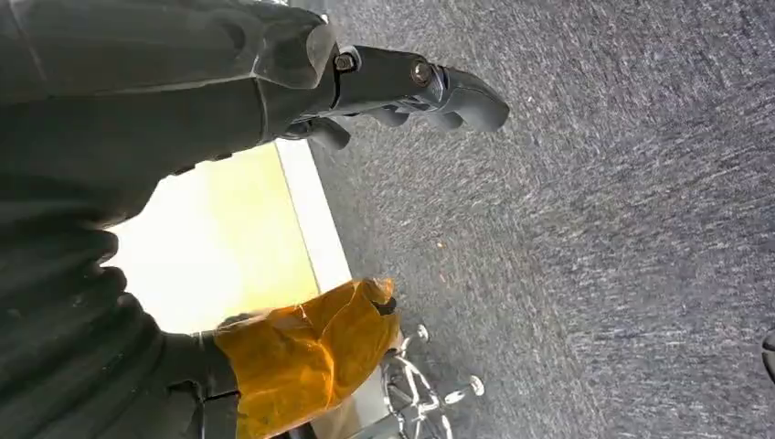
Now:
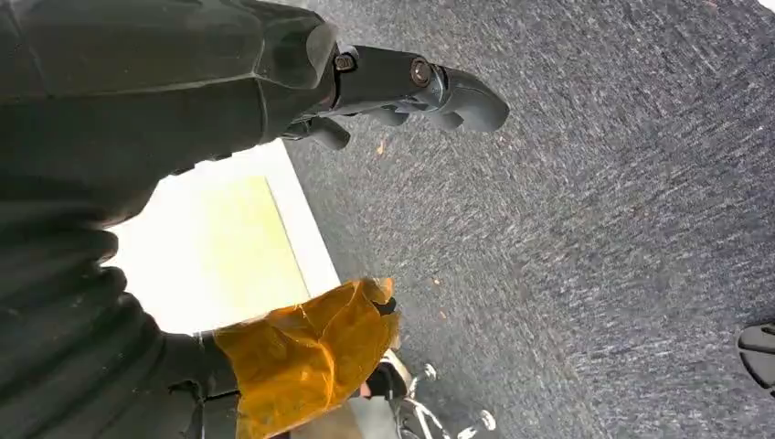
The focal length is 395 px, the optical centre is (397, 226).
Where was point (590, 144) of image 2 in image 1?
[632, 113]
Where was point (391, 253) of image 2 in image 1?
[394, 211]
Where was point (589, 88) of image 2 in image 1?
[642, 48]
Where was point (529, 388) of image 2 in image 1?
[524, 360]
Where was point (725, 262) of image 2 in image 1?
[764, 258]
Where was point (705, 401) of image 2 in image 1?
[710, 394]
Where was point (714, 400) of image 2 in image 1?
[720, 394]
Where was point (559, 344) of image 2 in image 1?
[562, 321]
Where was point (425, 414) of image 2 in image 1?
[414, 373]
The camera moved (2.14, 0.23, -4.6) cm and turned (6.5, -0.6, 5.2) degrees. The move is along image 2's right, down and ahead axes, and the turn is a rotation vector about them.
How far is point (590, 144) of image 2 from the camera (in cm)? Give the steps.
Same point in image 1: (632, 113)
Lens distortion: small
Without the rotation = (632, 113) rotated by (-6.5, 0.6, -5.2) degrees = (622, 139)
Shift in x = 622 − 590 = 32 px
Pixels from centre = 622 − 397 = 225 px
Depth = (focal length × move right − pixels from centre × move ahead) ÷ shift = (395 × 2.14 − 225 × (-4.6)) ÷ 32 = (845.3 − (-1035)) ÷ 32 = 1880.3 ÷ 32 = 58.8 cm
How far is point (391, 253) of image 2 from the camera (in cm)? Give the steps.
Same point in image 1: (394, 211)
Lens distortion: small
Without the rotation = (394, 211) rotated by (-6.5, 0.6, -5.2) degrees = (399, 256)
Shift in x = 399 − 391 = 8 px, too small to triangulate
Depth ≈ 110.8 cm
